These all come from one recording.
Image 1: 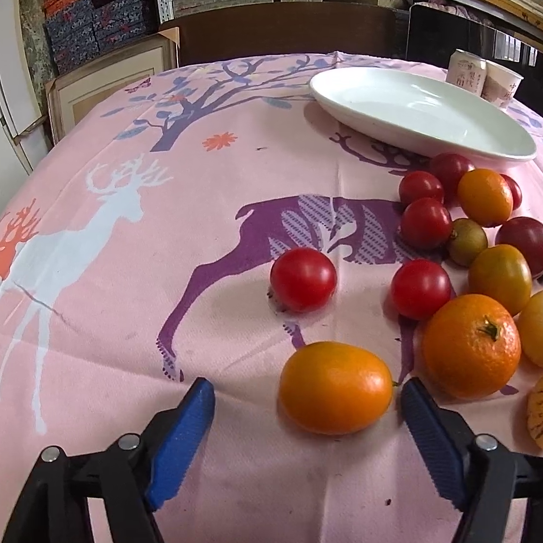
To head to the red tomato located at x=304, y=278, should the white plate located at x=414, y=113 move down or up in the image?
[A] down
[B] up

A

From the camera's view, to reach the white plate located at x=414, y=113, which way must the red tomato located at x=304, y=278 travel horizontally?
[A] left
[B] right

B

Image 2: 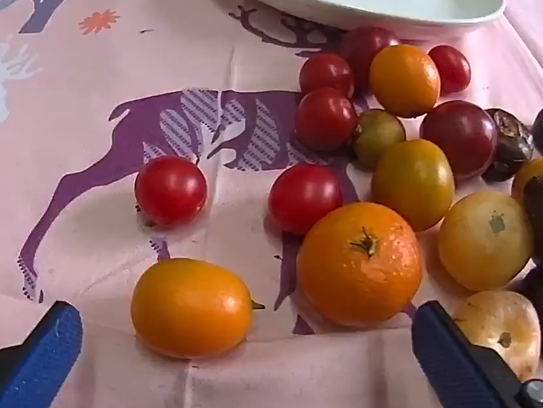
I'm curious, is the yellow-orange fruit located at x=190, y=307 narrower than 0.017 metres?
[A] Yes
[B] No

B

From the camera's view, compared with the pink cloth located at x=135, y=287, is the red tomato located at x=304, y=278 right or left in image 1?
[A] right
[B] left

A

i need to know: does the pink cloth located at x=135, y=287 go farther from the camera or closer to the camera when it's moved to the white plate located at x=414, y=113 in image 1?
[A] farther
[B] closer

A

